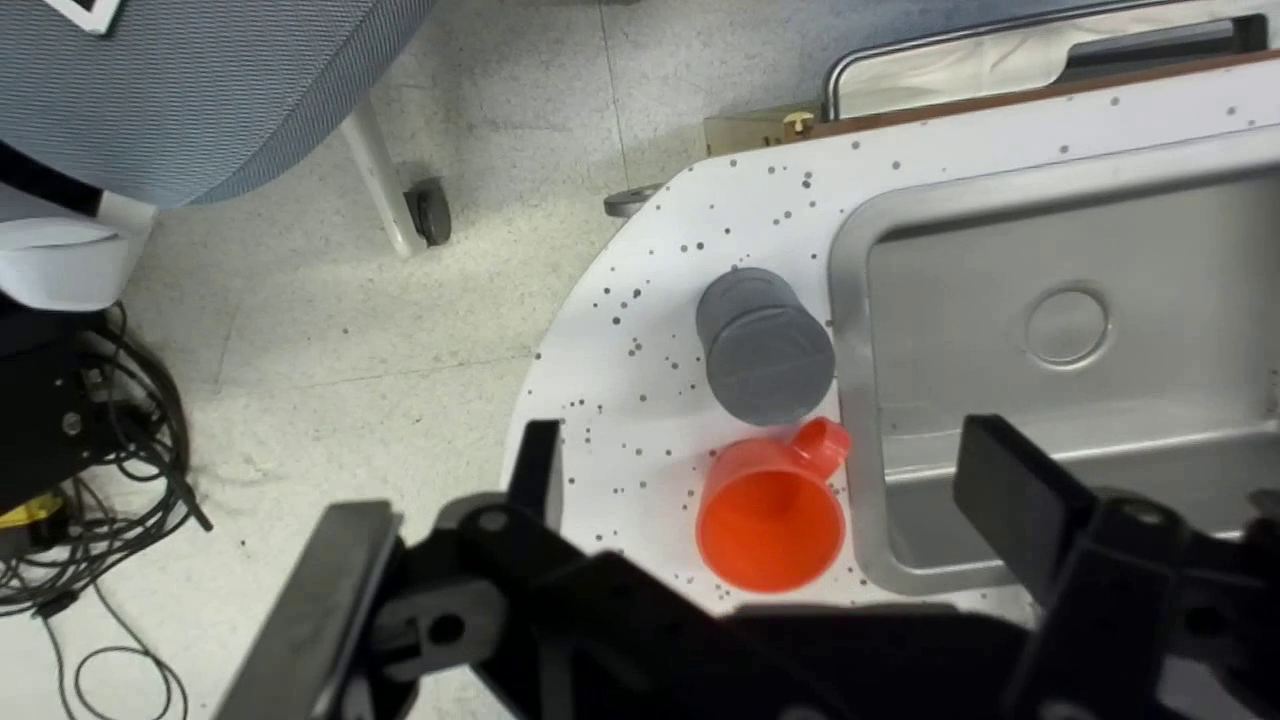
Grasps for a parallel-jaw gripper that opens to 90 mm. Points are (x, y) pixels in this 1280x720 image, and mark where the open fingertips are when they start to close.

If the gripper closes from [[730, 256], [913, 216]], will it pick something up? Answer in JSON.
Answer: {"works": false, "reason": "slips"}

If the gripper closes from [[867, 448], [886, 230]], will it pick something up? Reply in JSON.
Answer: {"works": false, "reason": "misses"}

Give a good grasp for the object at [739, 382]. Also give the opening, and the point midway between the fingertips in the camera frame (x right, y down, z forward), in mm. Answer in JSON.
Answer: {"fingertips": [[680, 355], [851, 318]], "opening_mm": 64, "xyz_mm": [47, -9, 274]}

